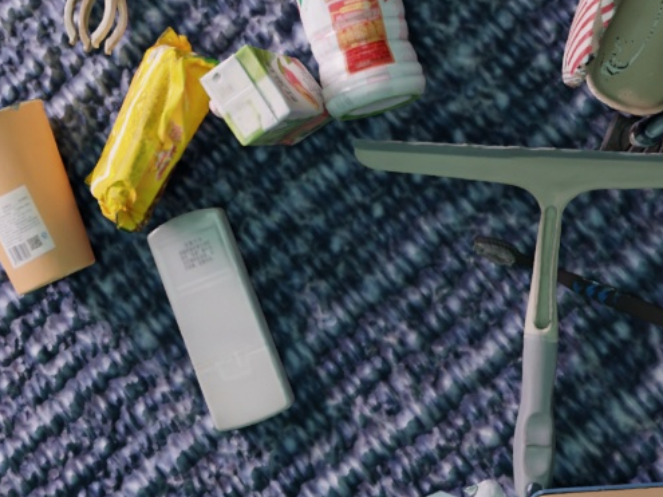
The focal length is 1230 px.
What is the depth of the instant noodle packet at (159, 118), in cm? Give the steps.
Opposite edges: (193, 51), (105, 217)
Real size parallel to the image plane ≈ 12.7 cm
Size in the image = √((193 − 105)² + (217 − 51)²) = 188 px
Depth = focal length × real size ÷ size in the image = 1230 × 12.7 ÷ 188 = 83.1 cm
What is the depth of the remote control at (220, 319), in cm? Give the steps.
Opposite edges: (182, 214), (257, 422)
Real size parallel to the image plane ≈ 15.3 cm
Size in the image = √((257 − 182)² + (422 − 214)²) = 221 px
Depth = focal length × real size ÷ size in the image = 1230 × 15.3 ÷ 221 = 85.2 cm
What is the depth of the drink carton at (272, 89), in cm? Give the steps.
Opposite edges: (203, 87), (321, 87)
Real size parallel to the image plane ≈ 7.6 cm
Size in the image = 321 − 203 = 118 px
Depth = focal length × real size ÷ size in the image = 1230 × 7.6 ÷ 118 = 79.2 cm
